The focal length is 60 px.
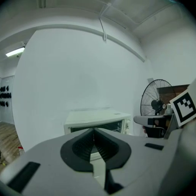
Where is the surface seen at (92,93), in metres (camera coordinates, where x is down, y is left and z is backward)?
(-0.046, 0.053, -0.548)

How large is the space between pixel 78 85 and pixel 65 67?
8.21 inches

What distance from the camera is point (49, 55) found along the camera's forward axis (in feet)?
1.199

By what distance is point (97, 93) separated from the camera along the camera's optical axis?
0.573 metres

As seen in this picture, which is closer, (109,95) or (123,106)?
(109,95)

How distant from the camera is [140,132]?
0.992 m

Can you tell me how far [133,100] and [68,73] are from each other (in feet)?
3.083

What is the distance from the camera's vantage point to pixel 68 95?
45.2 cm

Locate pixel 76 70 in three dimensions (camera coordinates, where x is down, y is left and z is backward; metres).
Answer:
(-0.257, 0.200, -0.484)

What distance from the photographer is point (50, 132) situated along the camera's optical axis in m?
0.362

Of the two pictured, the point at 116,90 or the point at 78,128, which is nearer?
the point at 78,128

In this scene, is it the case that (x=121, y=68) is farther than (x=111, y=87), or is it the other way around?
(x=121, y=68)

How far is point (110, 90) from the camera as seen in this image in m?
0.644

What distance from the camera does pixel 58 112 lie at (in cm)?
40.8

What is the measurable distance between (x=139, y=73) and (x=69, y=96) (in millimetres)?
1263

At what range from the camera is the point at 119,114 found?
1.289 feet

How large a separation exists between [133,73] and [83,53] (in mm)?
852

